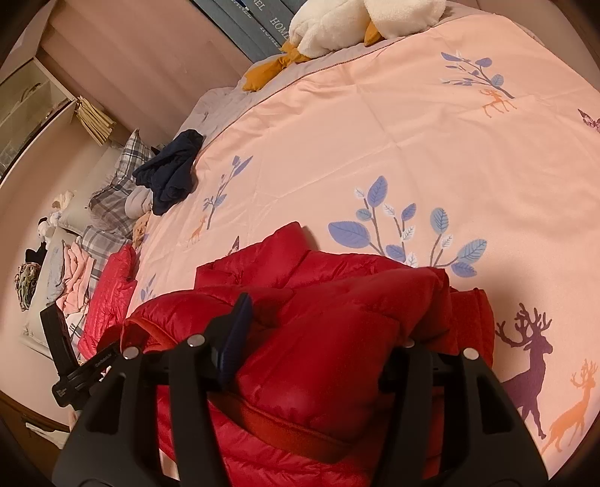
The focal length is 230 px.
Please report the distance between the lens and the spot at x=245, y=126. (in millimeters)
538
Distance from camera: which is greater, the spot at x=323, y=145 or the spot at x=481, y=188?
spot at x=323, y=145
Tell me how far into the scene the spot at x=288, y=353 sits, measured from the camera. (in millimeters)
74
Compute the depth of the spot at x=255, y=220 in camera coordinates. (in millimeters)
363
What distance separates the spot at x=324, y=109 from the camera in millimeters?
431
Could you tell me how far apart the spot at x=323, y=145 and the spot at x=288, y=353 really are in millimeters?
351
Estimate the distance from the camera to the spot at x=343, y=371. (in millimeters)
63
